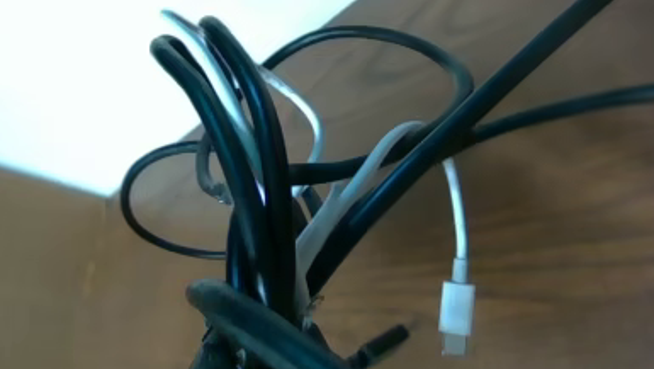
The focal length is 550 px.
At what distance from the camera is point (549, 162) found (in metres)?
0.371

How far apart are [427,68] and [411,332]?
8.56 inches

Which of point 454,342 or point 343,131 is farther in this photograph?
point 343,131

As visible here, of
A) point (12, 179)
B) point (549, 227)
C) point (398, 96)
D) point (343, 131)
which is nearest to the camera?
point (549, 227)

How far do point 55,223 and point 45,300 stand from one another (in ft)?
0.468

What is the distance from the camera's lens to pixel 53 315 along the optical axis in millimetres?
934

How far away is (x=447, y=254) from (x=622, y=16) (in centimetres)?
18.7

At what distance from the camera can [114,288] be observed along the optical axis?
0.894 m

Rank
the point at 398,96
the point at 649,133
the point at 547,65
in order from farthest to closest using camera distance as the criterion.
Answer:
the point at 398,96 > the point at 547,65 > the point at 649,133

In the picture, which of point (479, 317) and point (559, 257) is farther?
point (479, 317)

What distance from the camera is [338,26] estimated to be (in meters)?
0.591

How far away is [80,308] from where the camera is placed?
0.969 meters

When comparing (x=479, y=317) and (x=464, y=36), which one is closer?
(x=479, y=317)

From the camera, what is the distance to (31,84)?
72.2cm

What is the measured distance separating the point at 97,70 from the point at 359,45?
14.10 inches

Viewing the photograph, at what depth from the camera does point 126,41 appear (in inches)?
25.29

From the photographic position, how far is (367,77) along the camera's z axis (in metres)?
0.538

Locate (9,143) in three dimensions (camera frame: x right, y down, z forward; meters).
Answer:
(-0.540, -0.069, 0.873)

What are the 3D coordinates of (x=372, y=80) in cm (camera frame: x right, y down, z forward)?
(4.2, -9.9, 53.3)

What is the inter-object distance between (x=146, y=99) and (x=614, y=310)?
62.7 centimetres

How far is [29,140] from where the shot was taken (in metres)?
0.861

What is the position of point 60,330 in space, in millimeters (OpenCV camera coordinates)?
(-477, 262, 935)

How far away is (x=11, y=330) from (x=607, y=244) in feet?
2.986
